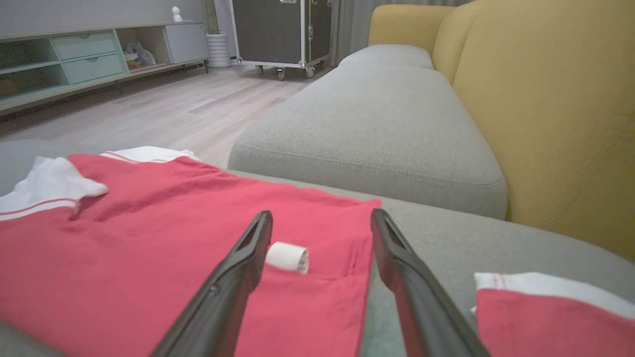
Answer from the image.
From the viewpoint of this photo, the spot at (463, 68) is 40.2 in away.
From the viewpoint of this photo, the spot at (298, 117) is 21.4 in away.
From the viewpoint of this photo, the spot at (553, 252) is 9.4 in away.
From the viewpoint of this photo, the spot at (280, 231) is 9.0 in away.
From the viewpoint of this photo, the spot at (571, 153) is 12.8 in away.
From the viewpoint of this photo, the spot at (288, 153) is 18.2 in away.
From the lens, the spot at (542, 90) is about 15.9 in away.
